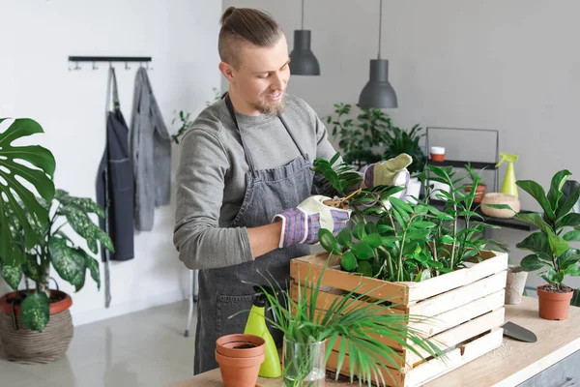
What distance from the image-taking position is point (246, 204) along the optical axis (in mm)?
2182

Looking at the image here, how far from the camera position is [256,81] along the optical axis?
81.7 inches

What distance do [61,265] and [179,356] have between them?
2.96ft

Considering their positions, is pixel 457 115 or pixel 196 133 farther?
pixel 457 115

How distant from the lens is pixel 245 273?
2207mm

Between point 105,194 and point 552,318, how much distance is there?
3.39m

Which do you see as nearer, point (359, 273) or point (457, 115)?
point (359, 273)

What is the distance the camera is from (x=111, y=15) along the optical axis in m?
4.92

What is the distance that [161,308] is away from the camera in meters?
5.44

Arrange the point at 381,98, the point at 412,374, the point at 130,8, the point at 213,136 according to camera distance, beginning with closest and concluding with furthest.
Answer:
the point at 412,374 < the point at 213,136 < the point at 381,98 < the point at 130,8

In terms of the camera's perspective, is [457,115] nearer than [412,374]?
No

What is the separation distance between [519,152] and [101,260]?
9.10ft

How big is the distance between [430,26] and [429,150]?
731 millimetres

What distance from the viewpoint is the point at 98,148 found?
494 centimetres

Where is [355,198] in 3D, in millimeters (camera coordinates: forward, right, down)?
(1988, 172, 14)

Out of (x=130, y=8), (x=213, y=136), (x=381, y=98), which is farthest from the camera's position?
(x=130, y=8)

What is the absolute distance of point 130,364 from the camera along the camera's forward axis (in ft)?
14.4

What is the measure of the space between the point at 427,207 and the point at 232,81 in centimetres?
70

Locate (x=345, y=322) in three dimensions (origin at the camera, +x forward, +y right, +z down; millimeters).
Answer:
(1584, 117, 271)

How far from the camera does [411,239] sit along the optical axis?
1.79m

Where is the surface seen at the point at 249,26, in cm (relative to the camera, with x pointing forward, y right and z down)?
(205, -11, -45)

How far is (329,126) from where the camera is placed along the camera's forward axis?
16.7 feet

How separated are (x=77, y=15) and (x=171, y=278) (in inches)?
77.8
